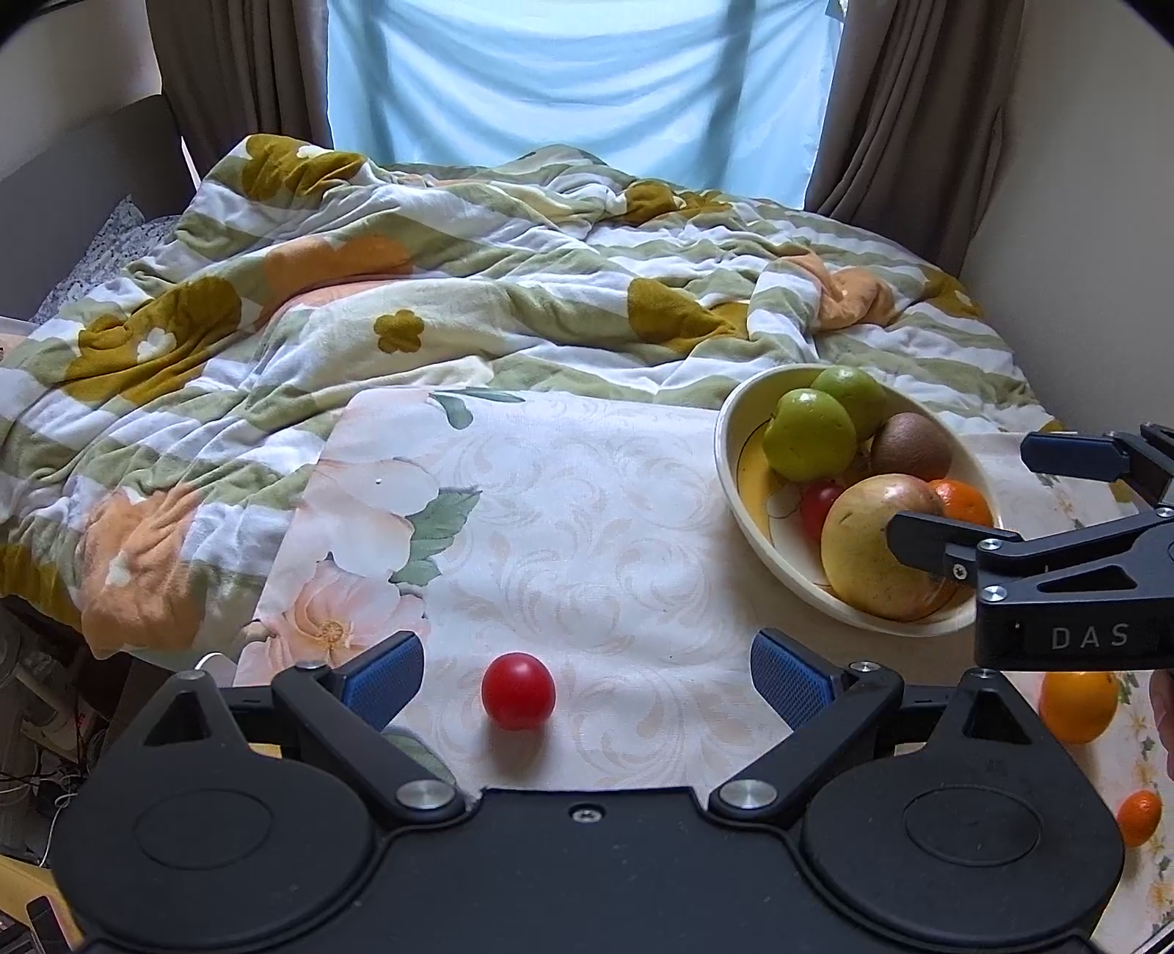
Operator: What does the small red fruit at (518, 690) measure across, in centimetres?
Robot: 3.0
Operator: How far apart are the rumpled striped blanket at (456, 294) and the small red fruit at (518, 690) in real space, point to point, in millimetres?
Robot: 575
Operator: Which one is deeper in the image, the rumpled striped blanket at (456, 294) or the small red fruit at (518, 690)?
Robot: rumpled striped blanket
